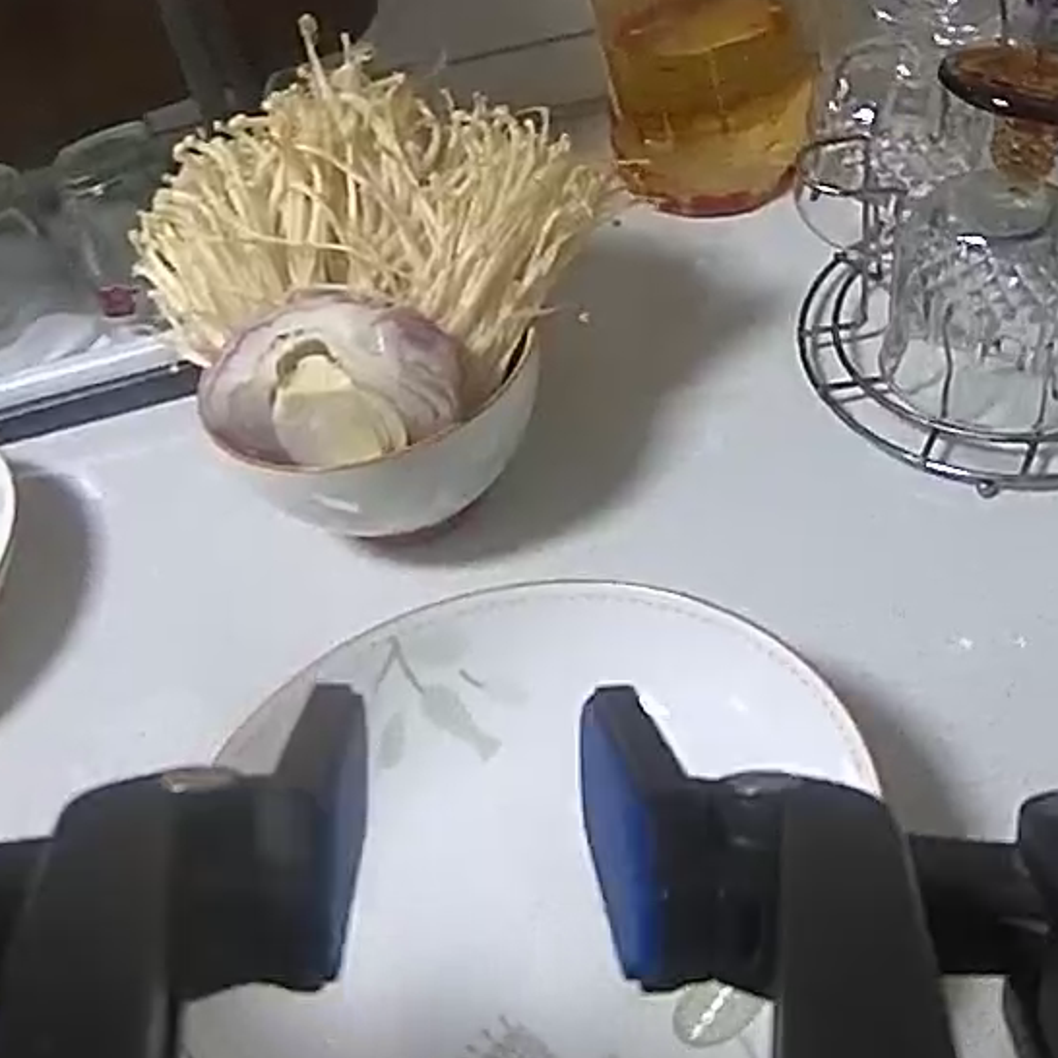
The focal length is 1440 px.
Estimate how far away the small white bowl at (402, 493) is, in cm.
46.5
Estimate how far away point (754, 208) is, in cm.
61.1
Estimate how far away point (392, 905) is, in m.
0.374
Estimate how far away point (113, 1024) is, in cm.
6.4
